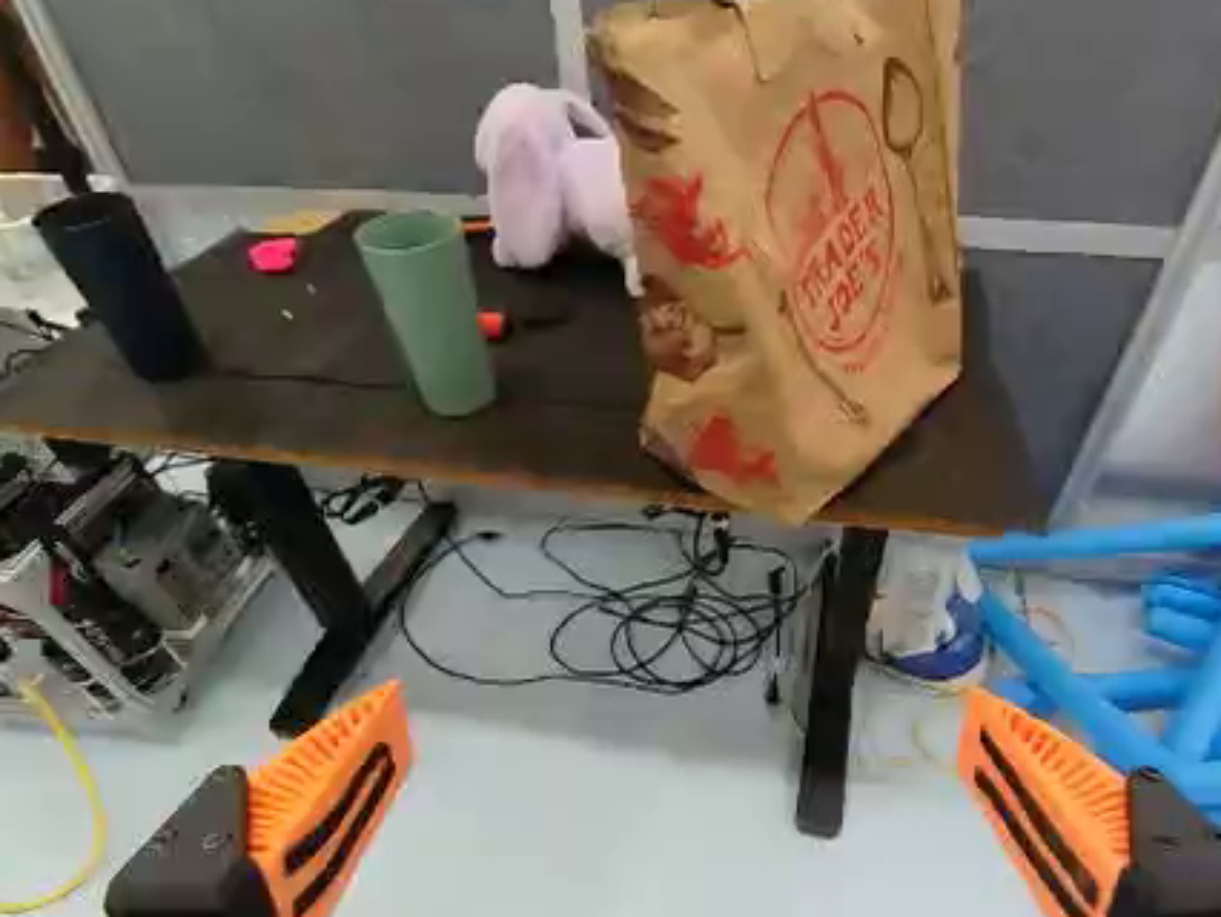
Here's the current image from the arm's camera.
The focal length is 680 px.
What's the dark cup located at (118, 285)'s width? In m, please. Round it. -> 0.09
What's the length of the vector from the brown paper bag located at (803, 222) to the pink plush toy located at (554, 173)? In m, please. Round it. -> 0.47
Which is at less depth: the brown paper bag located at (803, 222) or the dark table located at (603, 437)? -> brown paper bag
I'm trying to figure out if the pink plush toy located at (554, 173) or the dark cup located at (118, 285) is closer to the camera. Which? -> dark cup
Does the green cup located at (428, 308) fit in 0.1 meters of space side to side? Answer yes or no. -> Yes
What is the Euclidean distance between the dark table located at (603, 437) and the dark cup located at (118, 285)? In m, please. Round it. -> 0.50
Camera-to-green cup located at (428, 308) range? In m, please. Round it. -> 0.58
